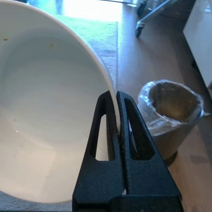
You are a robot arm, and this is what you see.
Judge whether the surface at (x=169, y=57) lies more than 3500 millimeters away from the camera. No
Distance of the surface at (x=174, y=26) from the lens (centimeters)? Approx. 177.0 centimeters
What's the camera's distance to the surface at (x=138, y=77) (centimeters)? Approx. 127.9 centimeters
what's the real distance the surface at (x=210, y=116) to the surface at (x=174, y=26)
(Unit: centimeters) Approx. 100.6 centimeters
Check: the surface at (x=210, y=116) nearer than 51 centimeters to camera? No
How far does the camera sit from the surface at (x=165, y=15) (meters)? Approx. 1.903 meters
